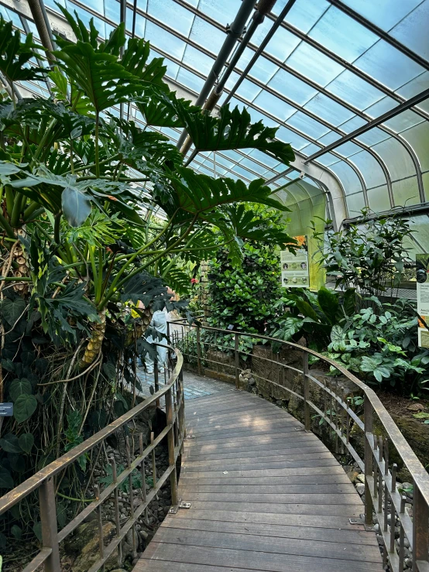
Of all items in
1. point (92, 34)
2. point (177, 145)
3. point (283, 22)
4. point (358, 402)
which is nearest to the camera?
point (92, 34)

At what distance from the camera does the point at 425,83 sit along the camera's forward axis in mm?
3971

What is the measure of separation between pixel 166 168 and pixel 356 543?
202cm

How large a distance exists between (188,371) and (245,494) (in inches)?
160

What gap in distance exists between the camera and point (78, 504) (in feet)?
8.13

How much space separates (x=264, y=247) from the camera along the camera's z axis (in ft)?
19.9

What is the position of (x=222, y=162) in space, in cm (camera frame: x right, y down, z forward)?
(18, -267, 858)

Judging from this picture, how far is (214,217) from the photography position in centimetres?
195

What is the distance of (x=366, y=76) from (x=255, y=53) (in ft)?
4.28

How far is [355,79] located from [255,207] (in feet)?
6.58

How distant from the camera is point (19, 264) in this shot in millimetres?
2088

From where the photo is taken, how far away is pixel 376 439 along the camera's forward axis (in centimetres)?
187

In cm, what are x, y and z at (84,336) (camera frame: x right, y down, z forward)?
(-72, 28, 221)

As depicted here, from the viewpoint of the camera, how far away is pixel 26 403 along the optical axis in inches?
79.4

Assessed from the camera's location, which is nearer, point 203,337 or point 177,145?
point 203,337

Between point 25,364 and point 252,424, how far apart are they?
6.95 ft

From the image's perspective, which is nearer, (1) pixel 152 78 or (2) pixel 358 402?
(1) pixel 152 78

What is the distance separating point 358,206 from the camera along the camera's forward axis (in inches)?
263

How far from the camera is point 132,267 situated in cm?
303

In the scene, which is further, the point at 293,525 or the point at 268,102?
the point at 268,102

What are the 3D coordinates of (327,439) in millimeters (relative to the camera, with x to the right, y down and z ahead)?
(1012, 1368, 3553)

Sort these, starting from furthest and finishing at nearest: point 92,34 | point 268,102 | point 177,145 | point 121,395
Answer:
point 177,145, point 268,102, point 121,395, point 92,34

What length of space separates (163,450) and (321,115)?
4737mm
